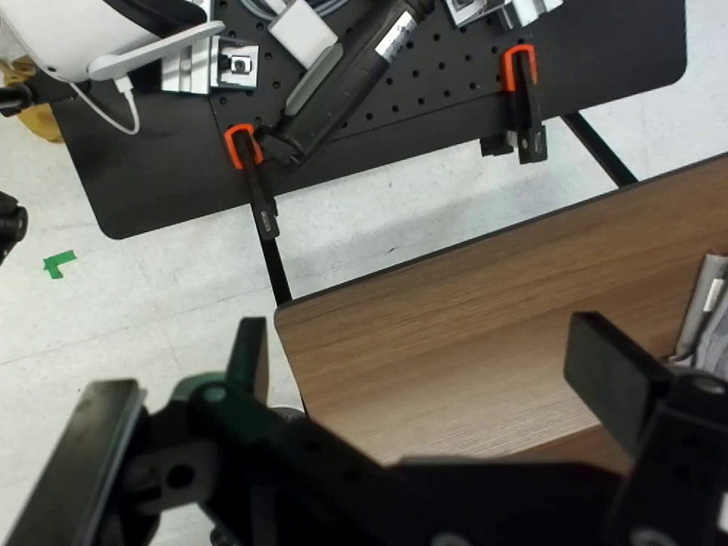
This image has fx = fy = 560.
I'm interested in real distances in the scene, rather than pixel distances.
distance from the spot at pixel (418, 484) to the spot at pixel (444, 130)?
51.7 centimetres
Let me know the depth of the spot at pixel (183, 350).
139.9 centimetres
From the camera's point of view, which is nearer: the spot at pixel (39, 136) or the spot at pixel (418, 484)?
The spot at pixel (418, 484)
